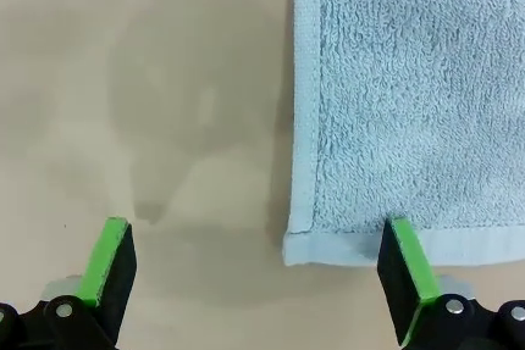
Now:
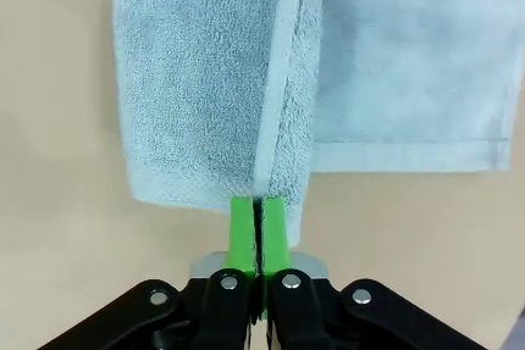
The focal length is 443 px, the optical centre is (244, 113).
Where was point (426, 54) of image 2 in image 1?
out of view
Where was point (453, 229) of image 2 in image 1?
out of view
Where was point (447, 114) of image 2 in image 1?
out of view
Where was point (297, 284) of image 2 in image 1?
on the gripper
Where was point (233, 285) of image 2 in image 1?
on the gripper
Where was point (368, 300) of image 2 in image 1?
on the gripper
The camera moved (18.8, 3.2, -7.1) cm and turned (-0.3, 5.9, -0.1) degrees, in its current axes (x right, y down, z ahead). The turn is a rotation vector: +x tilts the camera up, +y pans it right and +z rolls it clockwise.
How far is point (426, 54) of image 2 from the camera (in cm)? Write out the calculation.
Match in image 1: out of view, so can't triangulate
Depth ~ 21.2 cm
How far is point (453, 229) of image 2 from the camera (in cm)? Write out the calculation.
Match in image 1: out of view, so can't triangulate
Depth ~ 25.6 cm
